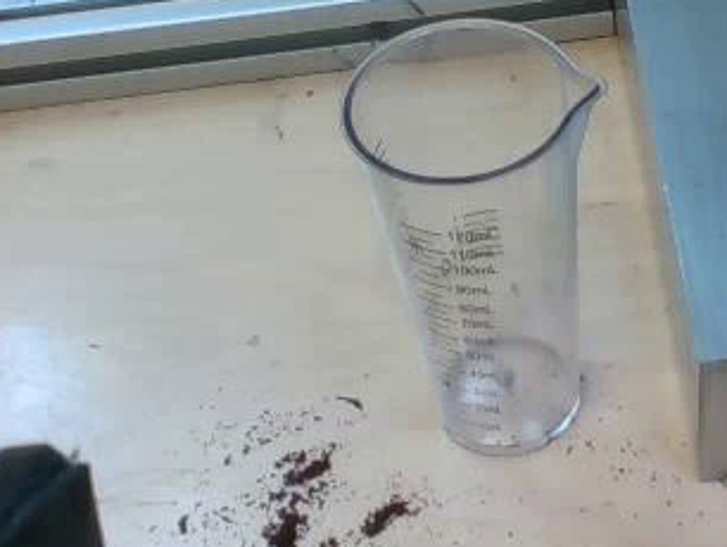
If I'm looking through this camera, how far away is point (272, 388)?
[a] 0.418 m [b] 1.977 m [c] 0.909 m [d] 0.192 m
[a] 0.418 m
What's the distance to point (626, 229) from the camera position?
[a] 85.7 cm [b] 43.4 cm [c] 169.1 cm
[b] 43.4 cm
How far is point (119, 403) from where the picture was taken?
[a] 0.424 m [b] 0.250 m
[a] 0.424 m
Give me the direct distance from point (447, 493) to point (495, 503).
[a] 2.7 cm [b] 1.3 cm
[b] 1.3 cm
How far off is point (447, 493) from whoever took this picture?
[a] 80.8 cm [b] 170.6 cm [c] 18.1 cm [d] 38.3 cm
[d] 38.3 cm
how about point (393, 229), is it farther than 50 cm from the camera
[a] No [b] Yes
[a] No
